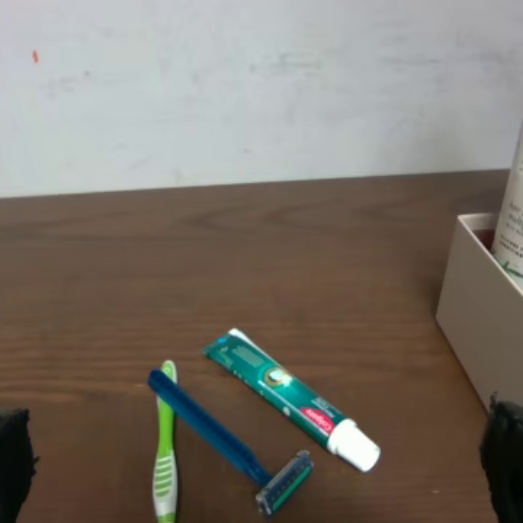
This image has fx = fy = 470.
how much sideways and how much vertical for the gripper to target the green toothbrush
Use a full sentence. In its own frame, the gripper should go toward the green toothbrush by 4 cm to the left and 14 cm down.
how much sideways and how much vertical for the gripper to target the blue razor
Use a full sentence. In its own frame, the gripper should go toward the blue razor by 2 cm to the right and 14 cm down.
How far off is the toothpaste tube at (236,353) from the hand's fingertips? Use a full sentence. Right now, the toothpaste tube at (236,353) is 24 cm from the gripper tips.
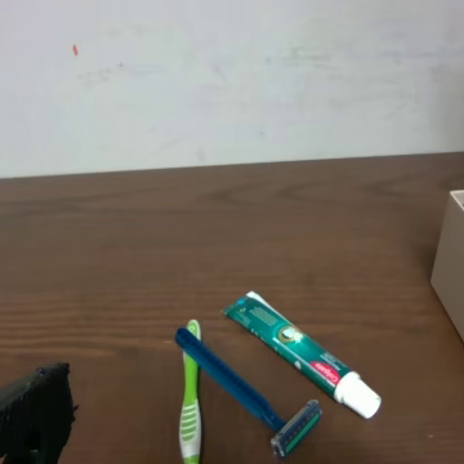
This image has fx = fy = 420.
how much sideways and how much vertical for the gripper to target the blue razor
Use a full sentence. In its own frame, the gripper should go toward the blue razor by 2 cm to the right and 14 cm down.
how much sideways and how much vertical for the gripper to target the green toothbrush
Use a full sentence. In its own frame, the gripper should go toward the green toothbrush by 4 cm to the left and 14 cm down.
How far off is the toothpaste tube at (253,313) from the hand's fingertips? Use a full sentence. Right now, the toothpaste tube at (253,313) is 23 cm from the gripper tips.
